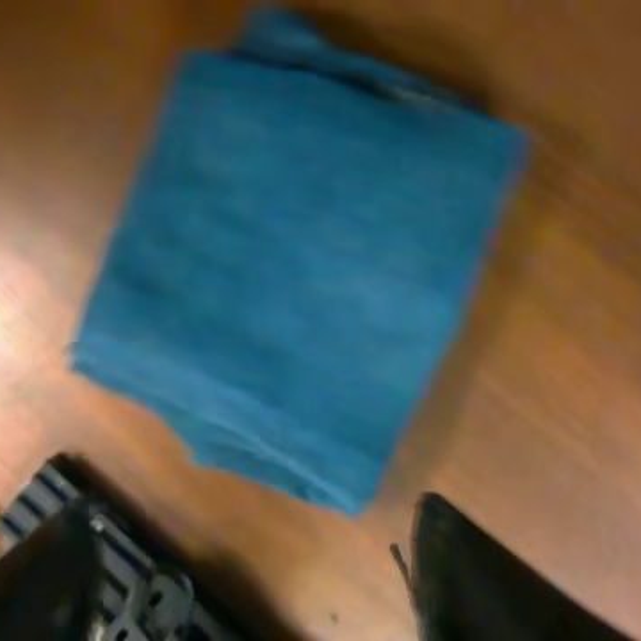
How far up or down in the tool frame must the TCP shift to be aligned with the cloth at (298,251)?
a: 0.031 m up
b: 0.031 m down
b
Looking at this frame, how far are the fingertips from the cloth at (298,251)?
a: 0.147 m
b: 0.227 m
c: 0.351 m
b
